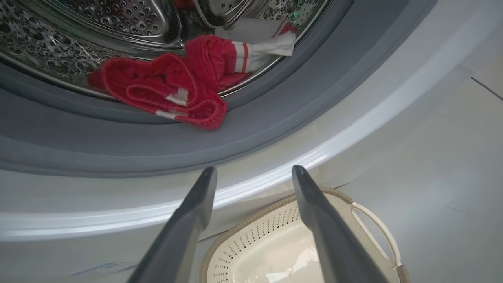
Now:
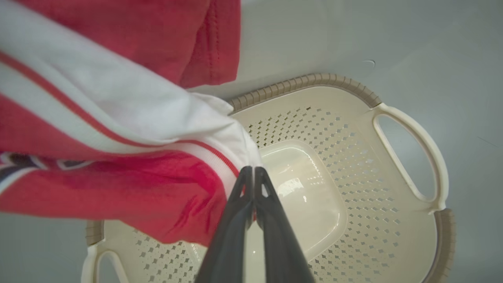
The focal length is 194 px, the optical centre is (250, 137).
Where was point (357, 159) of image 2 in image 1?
hidden
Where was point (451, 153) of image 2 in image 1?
[429, 222]
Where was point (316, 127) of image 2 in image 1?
hidden
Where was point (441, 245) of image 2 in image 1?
out of view
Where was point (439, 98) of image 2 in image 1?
[412, 179]
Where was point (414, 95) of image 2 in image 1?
[391, 178]
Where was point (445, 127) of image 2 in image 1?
[420, 201]
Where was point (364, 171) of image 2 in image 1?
hidden
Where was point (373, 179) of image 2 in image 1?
hidden
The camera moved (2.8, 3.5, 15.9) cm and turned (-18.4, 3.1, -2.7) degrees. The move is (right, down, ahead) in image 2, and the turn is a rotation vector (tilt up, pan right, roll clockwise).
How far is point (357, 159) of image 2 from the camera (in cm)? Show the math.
Same point in image 1: hidden, so can't triangulate
Depth ≈ 20.4 cm
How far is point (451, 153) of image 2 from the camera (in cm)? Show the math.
Same point in image 1: (429, 222)
Lens distortion: too large to triangulate
Depth ≈ 30.5 cm
